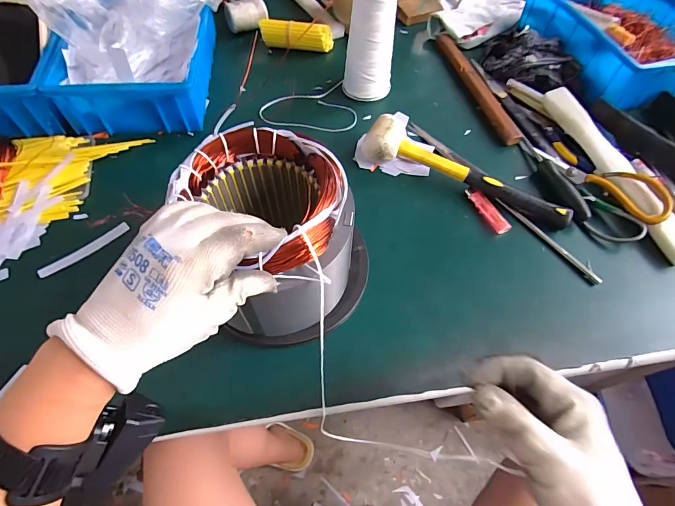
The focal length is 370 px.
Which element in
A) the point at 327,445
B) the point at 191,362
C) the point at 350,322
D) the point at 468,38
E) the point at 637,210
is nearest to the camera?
the point at 191,362

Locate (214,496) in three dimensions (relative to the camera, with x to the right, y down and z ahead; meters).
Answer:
(-0.181, 0.359, 0.539)

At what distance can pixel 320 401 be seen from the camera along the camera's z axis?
0.373 meters

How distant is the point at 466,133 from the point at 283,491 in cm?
97.9

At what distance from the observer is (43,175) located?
19.85 inches

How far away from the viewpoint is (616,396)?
3.718ft

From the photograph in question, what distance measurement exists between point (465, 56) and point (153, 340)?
688 mm

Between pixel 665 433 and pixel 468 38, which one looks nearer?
pixel 468 38

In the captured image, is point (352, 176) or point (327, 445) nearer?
point (352, 176)

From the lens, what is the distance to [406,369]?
0.393 metres

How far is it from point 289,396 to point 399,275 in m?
0.192

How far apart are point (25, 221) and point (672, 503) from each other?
3.929 ft

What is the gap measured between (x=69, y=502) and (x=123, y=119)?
3.296ft

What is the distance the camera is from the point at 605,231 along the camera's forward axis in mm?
493

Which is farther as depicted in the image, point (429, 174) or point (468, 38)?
point (468, 38)

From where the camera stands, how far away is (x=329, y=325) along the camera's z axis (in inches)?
15.86

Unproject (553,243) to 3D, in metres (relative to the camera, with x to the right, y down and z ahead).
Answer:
(0.276, -0.011, 0.479)

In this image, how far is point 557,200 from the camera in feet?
1.681

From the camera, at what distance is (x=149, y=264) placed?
0.686ft

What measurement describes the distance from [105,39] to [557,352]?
2.296 feet

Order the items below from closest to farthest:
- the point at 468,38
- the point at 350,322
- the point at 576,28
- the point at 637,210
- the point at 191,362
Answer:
the point at 191,362
the point at 350,322
the point at 637,210
the point at 576,28
the point at 468,38

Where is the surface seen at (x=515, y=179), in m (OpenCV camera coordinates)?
(0.256, -0.105, 0.540)

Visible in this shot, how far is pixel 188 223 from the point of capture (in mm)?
235
